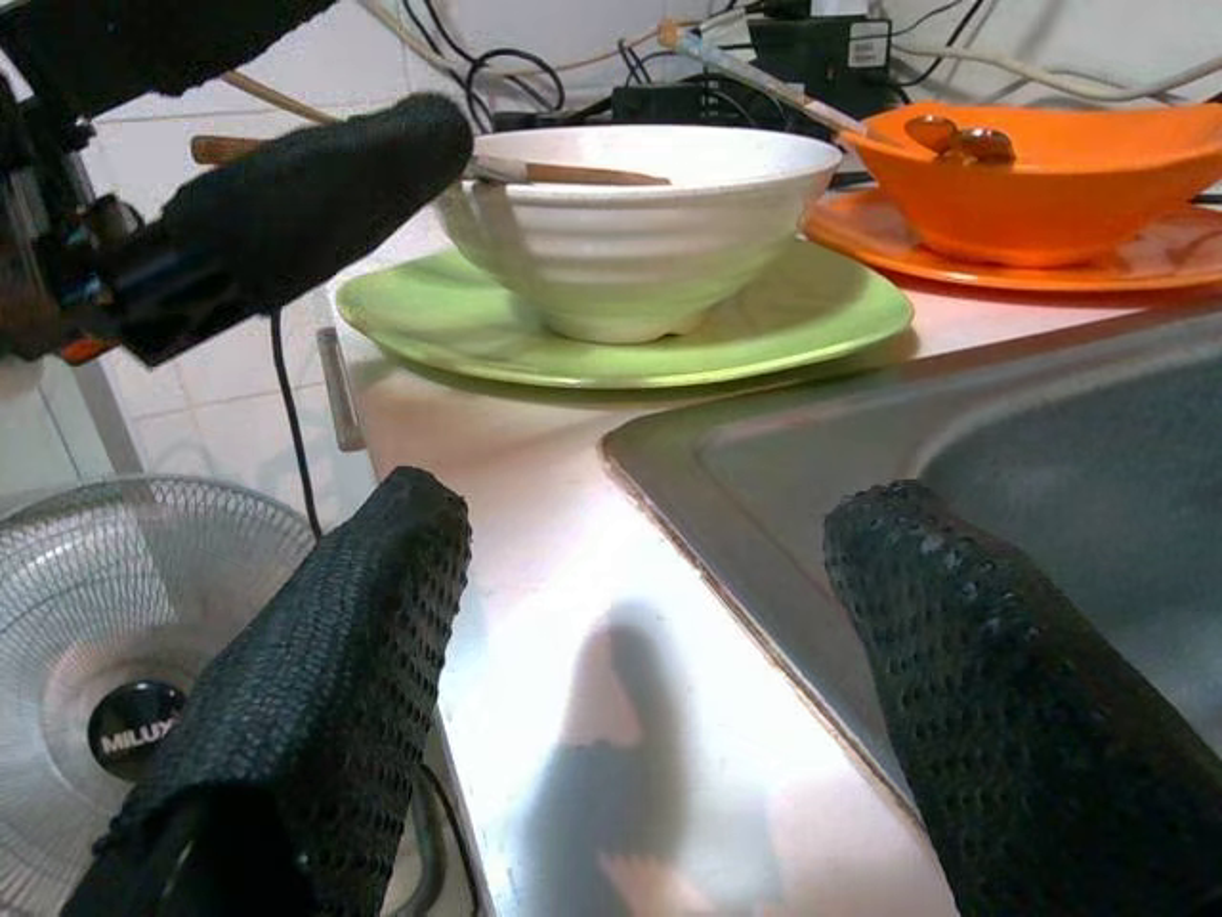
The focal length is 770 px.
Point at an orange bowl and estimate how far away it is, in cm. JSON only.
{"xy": [1117, 191], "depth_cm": 31.1}
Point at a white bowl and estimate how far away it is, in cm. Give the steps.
Pixel: (621, 266)
Endpoints: (449, 234), (793, 234)
Size in pixels = 793 - 449 = 344 px
Physical size ≈ 11.8 cm
Distance from the camera = focal length · physical size / size in pixels = 770 · 11.8 / 344 = 26.4 cm
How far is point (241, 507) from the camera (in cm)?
85.7
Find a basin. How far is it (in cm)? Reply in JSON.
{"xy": [1066, 440], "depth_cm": 27.4}
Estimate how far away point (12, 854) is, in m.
0.69
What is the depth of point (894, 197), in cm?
37.4
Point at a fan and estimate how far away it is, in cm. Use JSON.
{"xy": [83, 629], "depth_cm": 83.7}
